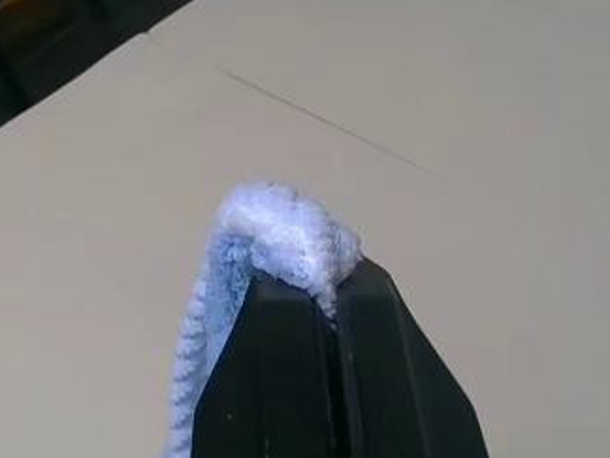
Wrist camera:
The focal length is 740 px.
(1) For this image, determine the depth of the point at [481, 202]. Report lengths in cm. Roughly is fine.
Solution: around 46 centimetres
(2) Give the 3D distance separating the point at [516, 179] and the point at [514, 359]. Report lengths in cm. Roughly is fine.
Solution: around 12 centimetres
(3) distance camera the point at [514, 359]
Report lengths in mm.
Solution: around 384 millimetres
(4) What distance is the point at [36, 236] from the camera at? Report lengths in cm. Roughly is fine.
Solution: around 51 centimetres
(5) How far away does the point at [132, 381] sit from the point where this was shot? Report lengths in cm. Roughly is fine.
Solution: around 42 centimetres
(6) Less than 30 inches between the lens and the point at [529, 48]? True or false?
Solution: true
